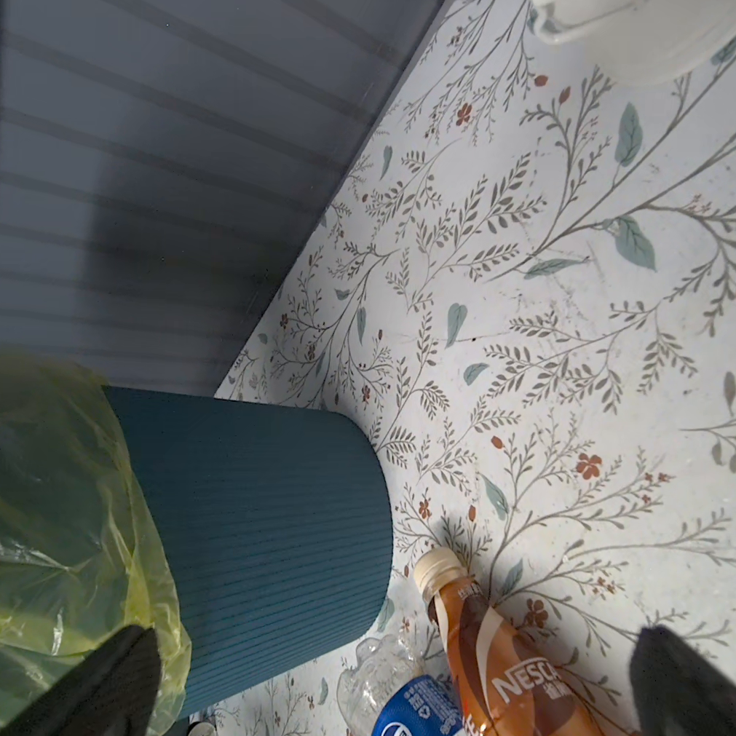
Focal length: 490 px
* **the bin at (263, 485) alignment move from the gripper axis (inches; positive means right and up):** -3.4, -4.9
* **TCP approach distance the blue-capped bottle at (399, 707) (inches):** 4.9
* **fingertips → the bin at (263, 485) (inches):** 10.0
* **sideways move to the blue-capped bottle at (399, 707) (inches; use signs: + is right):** 0.2
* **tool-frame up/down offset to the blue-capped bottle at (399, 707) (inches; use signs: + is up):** -8.8
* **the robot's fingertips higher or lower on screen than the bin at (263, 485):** lower
